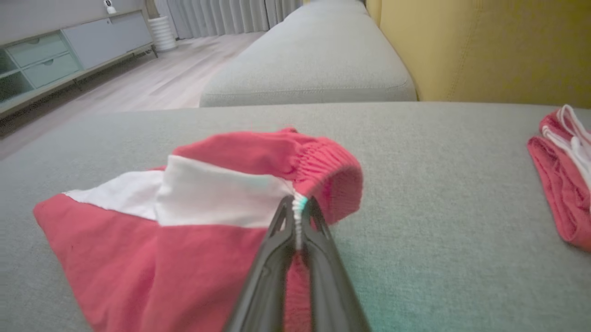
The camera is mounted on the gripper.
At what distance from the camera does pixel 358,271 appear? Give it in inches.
5.9
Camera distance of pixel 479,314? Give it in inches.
5.0
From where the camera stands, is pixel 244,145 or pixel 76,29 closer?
pixel 244,145
